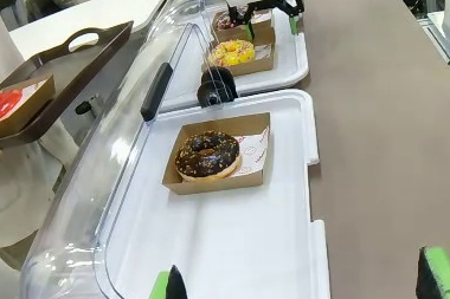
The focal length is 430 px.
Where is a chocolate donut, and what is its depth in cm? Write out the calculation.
Pixel: (209, 155)
Edge pixels: (176, 157), (239, 154)
Size in the image = √((239 − 176)² + (157 − 154)²) = 63 px
True size ≈ 9.1 cm
Depth = focal length × true size ÷ size in the image = 430 × 9.1 ÷ 63 = 62.1 cm
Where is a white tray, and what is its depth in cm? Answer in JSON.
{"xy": [245, 248], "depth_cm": 48.3}
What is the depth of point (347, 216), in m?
0.489
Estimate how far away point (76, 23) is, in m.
1.505
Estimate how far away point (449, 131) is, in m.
0.555
